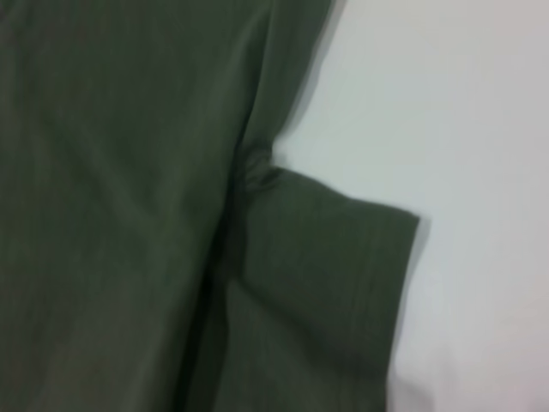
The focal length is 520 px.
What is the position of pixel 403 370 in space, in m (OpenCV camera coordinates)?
(0.054, 0.071, 0.229)

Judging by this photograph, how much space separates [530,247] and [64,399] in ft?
0.756

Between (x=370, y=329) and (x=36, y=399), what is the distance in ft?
0.545

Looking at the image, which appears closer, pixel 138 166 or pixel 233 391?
pixel 233 391

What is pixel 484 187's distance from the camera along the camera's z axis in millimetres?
254

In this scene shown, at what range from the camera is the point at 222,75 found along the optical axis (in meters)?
0.312

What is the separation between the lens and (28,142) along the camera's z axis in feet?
1.096

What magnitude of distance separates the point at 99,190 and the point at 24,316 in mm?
78

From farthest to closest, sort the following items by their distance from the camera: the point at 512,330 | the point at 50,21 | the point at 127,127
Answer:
1. the point at 50,21
2. the point at 127,127
3. the point at 512,330

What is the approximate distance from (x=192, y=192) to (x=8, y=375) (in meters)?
0.131

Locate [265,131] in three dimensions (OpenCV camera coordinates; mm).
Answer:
(-8, -42, 290)

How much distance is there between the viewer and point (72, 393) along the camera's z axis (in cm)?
25.4

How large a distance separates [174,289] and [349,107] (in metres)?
0.137

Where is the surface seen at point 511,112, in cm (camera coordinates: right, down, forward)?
(11.8, -4.8, 26.7)

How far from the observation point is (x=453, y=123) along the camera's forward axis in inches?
10.71

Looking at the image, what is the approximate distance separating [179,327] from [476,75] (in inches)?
7.97

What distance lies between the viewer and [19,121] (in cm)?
34.4

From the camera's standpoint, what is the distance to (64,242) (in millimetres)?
293

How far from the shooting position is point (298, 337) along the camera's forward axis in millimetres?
244

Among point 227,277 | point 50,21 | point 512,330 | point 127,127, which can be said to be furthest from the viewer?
point 50,21

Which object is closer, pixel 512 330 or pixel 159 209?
pixel 512 330

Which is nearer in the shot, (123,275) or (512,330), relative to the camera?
(512,330)

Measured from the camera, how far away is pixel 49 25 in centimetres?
37.6
